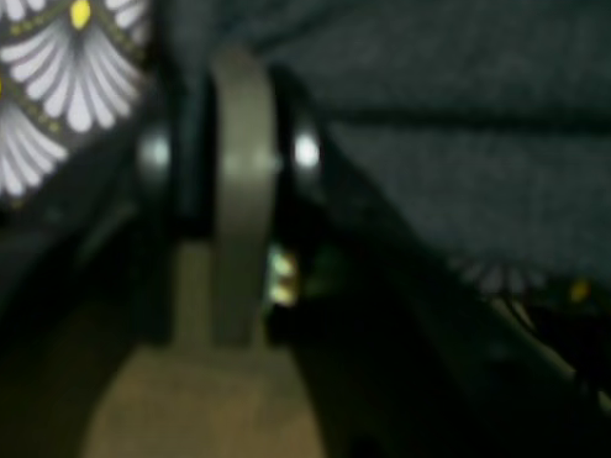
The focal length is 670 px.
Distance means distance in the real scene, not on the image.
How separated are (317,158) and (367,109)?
0.134ft

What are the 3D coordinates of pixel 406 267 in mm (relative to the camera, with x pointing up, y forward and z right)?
(-4, 79, 11)

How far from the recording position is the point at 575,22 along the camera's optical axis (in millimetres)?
137

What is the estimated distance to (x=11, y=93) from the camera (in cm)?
13.7

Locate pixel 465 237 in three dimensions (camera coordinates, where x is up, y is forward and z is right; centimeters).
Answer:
(-0.1, 14.3, 3.2)

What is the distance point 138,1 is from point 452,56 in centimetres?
6.5

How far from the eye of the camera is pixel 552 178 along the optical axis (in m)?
0.145

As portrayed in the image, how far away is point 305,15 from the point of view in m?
0.128

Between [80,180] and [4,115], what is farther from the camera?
[4,115]

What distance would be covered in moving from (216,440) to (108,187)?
3.345ft

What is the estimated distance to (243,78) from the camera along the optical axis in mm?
101

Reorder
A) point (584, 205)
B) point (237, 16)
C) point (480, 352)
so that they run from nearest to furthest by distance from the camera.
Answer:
point (480, 352) → point (237, 16) → point (584, 205)

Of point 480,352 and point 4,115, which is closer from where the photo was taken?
point 480,352

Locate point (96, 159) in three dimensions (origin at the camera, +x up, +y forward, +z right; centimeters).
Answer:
(1.0, 9.3, -3.0)

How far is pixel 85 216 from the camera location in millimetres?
81

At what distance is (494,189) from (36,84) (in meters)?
0.099

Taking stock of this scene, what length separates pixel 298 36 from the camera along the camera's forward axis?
0.128m

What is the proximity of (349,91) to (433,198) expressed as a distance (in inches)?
1.10

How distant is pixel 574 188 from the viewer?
0.147 metres

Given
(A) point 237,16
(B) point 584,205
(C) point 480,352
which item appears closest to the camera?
(C) point 480,352

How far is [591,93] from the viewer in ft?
0.457

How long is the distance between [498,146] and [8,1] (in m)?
0.106
